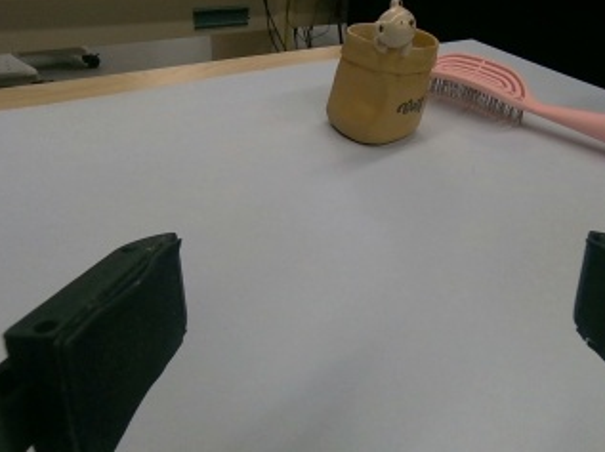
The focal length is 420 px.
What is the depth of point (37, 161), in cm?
26.7
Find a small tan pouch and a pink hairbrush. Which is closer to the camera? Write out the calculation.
Small tan pouch: pixel (376, 103), depth ≈ 31.6 cm
Pink hairbrush: pixel (478, 82), depth ≈ 39.9 cm
Comparison: 31.6 < 39.9
Closer to the camera: small tan pouch
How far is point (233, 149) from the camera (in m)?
0.308
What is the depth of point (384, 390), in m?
0.173
